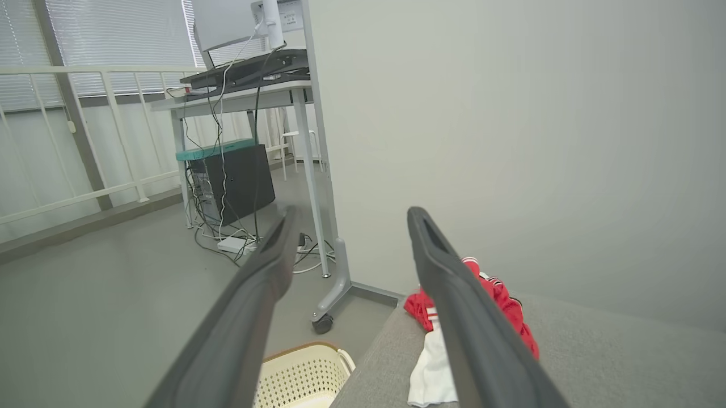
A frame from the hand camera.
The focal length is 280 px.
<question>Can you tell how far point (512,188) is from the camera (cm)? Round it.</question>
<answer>64 cm</answer>
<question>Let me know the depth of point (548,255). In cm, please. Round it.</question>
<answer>64 cm</answer>
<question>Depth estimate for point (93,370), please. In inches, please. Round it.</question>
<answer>32 in</answer>
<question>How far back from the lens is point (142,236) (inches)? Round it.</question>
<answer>71 in</answer>
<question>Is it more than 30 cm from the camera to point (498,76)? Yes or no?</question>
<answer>yes</answer>
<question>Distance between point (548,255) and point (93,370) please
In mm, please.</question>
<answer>1359 mm</answer>
